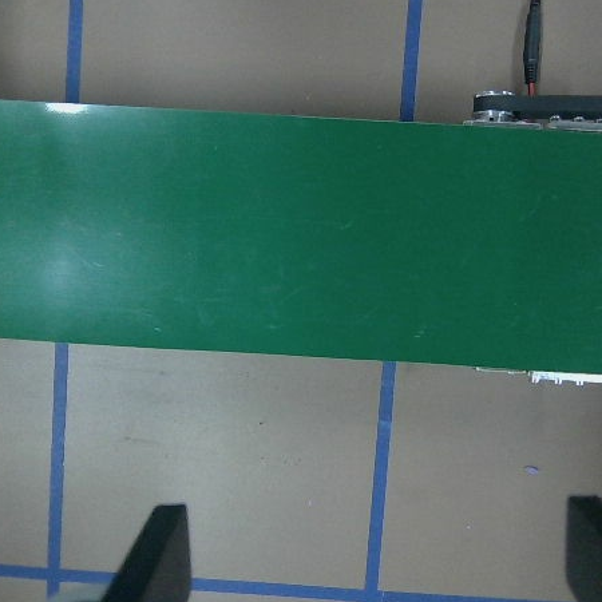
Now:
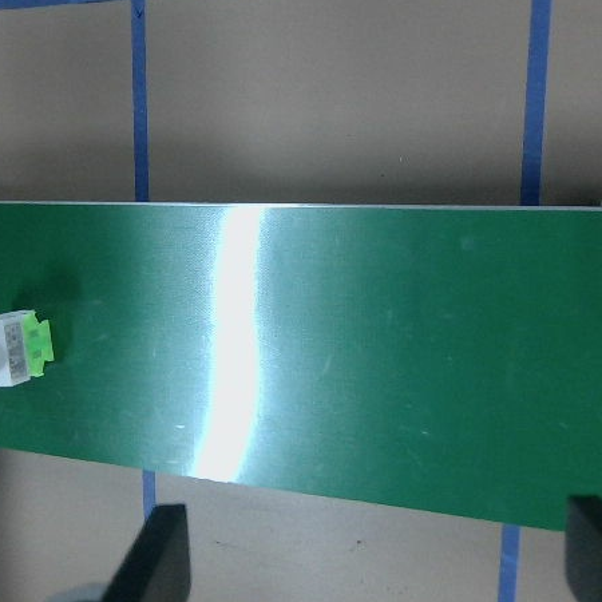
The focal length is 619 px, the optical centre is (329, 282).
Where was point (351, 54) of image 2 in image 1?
[269, 9]
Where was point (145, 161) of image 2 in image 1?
[75, 83]
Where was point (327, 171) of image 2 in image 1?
[245, 103]
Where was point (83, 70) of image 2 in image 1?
out of view
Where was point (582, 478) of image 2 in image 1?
[447, 327]
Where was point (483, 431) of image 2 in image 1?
[377, 295]
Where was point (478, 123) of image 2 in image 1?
[368, 74]
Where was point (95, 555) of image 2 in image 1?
out of view
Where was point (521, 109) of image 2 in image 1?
[400, 65]
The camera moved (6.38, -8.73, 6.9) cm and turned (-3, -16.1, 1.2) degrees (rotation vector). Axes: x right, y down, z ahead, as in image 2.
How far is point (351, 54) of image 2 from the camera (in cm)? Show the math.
Match in image 1: (269, 9)
Lens distortion: small
Without the rotation = (269, 9) rotated by (3, 16.1, -1.2) degrees = (439, -35)
Parallax in y = -35 - 54 = -89 px
Pixels from centre = -35 - 282 = -317 px
Depth = (focal length · move down - pixels from centre · move ahead) / parallax = (619 · (-8.73) - (-317) · 6.9) / (-89) = (-5403.87 - (-2187.3)) / (-89) = -3216.57 / (-89) = 36.1 cm
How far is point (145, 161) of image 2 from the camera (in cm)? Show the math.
Match in image 1: (75, 83)
Lens distortion: small
Without the rotation = (75, 83) rotated by (3, 16.1, -1.2) degrees = (255, 65)
Parallax in x = 255 - 145 = 110 px
Pixels from centre = 255 - 329 = -74 px
Depth = (focal length · move right - pixels from centre · move ahead) / parallax = (619 · 6.38 - (-74) · 6.9) / 110 = (3949.22 - (-510.6)) / 110 = 4459.82 / 110 = 40.5 cm
